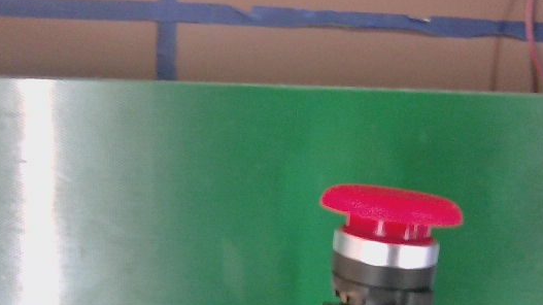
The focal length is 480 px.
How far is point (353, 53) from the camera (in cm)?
24.7
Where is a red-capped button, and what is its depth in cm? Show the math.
Pixel: (387, 214)
Edges: (323, 205), (458, 225)
Apparent span = sqrt((458 - 323)^2 + (225 - 205)^2) = 136 px
Actual span: about 4.0 cm
Distance from the camera = focal length * actual span / apparent span = 480 * 4.0 / 136 = 14.1 cm
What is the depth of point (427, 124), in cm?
18.8
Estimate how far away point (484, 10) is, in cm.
24.7
